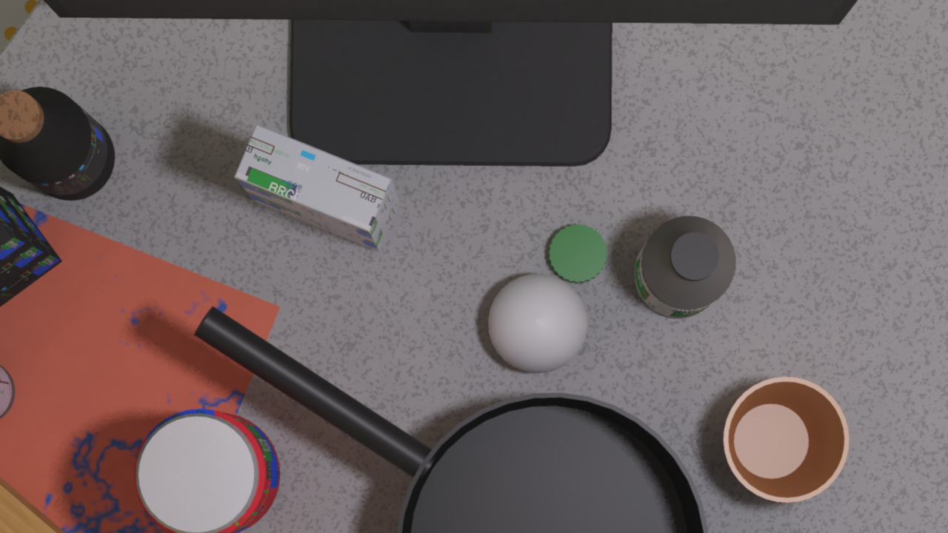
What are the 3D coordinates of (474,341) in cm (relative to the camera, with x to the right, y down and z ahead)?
(0.0, 5.1, 193.0)

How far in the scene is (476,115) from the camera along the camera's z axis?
6.336 ft

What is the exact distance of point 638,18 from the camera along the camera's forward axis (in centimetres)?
180.6

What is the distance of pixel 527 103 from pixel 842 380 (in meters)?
0.286

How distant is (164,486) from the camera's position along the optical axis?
1.771 meters

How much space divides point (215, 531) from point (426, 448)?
147 mm

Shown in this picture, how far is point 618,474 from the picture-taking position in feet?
6.295

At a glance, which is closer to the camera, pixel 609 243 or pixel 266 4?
pixel 266 4

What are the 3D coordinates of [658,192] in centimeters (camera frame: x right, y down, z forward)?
(12.6, -5.0, 193.7)

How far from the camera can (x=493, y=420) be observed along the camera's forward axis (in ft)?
6.306

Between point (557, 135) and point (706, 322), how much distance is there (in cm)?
16.4

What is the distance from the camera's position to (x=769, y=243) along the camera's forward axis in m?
1.934

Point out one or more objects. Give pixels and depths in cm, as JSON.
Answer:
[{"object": "bottle", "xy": [54, 143], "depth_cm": 176.9}, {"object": "jar", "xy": [207, 473], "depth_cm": 177.1}]

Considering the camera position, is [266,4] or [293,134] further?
[293,134]

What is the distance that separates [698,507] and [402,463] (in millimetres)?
191

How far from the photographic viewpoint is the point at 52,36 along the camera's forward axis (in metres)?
1.947

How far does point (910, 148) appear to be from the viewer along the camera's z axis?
76.29 inches
